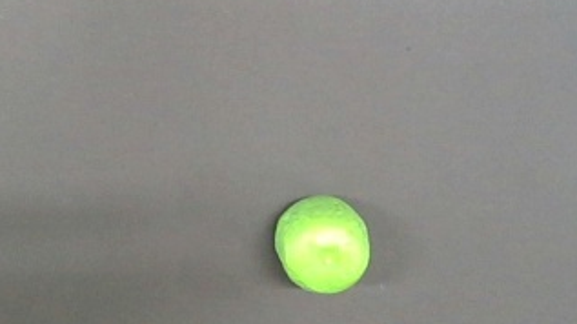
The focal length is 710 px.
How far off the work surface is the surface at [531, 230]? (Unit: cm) About 0.0 centimetres.
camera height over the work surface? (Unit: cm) About 58.0 centimetres.
